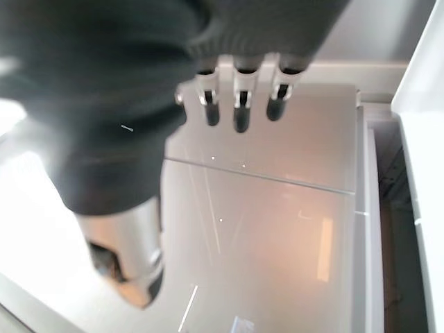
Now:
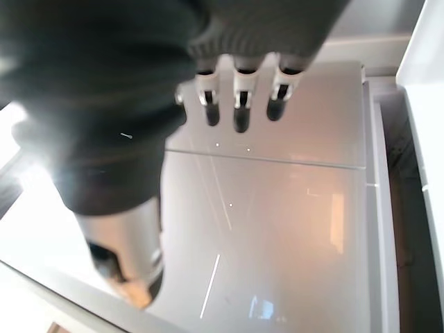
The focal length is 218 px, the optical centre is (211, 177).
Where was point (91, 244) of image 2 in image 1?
on the gripper
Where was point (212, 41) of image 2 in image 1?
on the gripper
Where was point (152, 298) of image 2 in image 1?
on the gripper
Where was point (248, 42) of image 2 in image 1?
on the gripper
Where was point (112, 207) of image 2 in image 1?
on the gripper
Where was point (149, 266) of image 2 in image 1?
on the gripper
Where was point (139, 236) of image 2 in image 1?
on the gripper
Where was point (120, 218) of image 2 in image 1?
on the gripper
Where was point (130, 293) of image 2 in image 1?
on the gripper
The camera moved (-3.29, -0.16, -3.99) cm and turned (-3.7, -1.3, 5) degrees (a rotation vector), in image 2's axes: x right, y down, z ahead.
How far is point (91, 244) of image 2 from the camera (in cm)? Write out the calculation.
Match in image 1: it moves with the camera, so can't triangulate
Depth: about 7.0 cm
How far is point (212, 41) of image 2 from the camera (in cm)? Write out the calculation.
Match in image 1: it moves with the camera, so can't triangulate
Depth: about 6.4 cm
